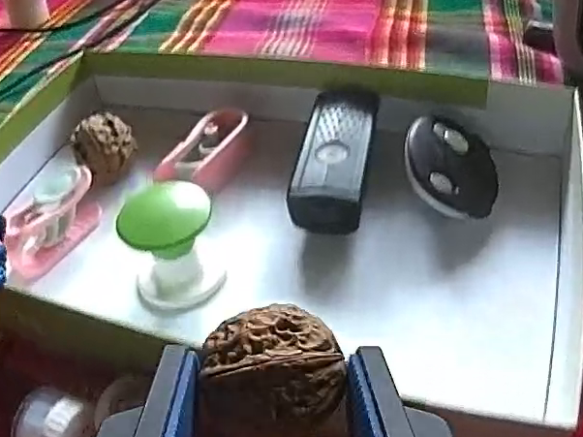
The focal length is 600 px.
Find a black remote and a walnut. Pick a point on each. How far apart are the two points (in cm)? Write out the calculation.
Black remote: pixel (326, 191), depth: about 20.9 cm
Walnut: pixel (272, 366), depth: about 11.1 cm
Offset in the image plane: about 4.2 cm
Depth offset = 20.9 - 11.1 = 9.8 cm
Straight-line distance = sqrt(offset in the image plane^2 + depth offset^2) = sqrt(4.2^2 + 9.8^2) = 10.7 cm
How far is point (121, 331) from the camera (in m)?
0.163
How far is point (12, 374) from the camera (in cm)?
19.7
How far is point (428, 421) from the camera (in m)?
0.094
